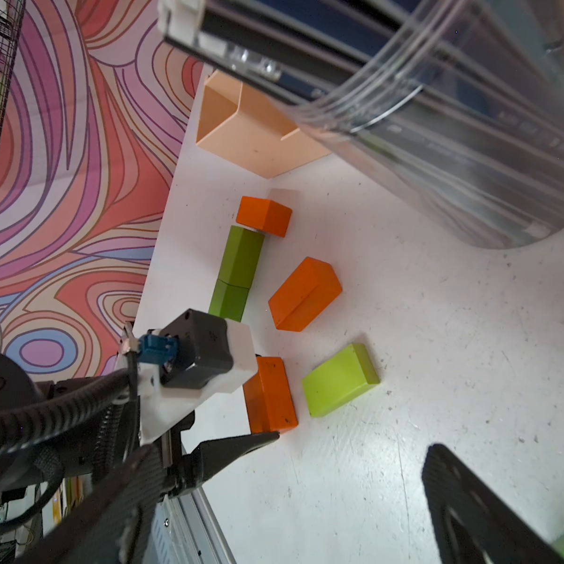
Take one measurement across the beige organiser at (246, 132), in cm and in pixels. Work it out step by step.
True span ≈ 12.3 cm
Edges: (202, 105), (309, 161)
Apparent span = √((309 − 202)² + (161 − 105)²) = 121 px
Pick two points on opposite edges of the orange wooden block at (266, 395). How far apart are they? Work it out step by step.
True span ≈ 4.0 cm
Edges: (245, 399), (289, 391)
Apparent span = √((289 − 245)² + (399 − 391)²) = 45 px
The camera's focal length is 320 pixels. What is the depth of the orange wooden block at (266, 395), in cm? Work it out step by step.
Depth = focal length × true span / apparent span = 320 × 4.0 / 45 = 28.4 cm
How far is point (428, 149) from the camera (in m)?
0.105
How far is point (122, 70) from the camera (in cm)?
59.3
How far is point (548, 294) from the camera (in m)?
0.161
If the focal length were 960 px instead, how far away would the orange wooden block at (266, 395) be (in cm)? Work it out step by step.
Depth = focal length × true span / apparent span = 960 × 4.0 / 45 = 85.3 cm
